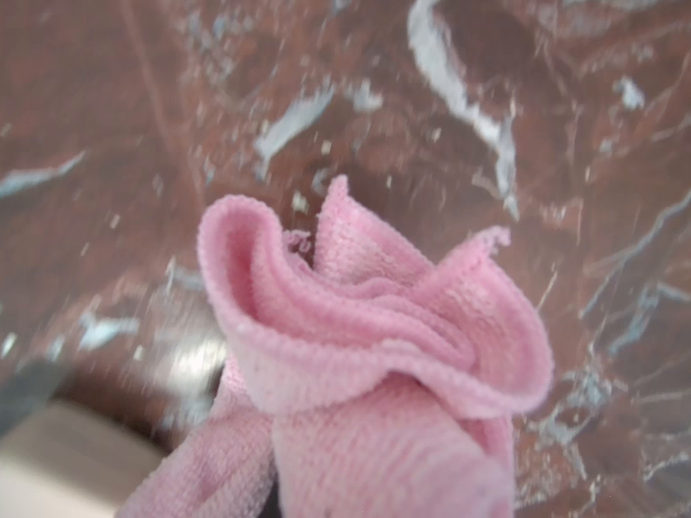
estimated depth of pixel (668, 247): 0.147m
pixel (232, 181) camera distance: 0.110m
pixel (72, 105) to pixel (318, 174) straight line: 0.088m
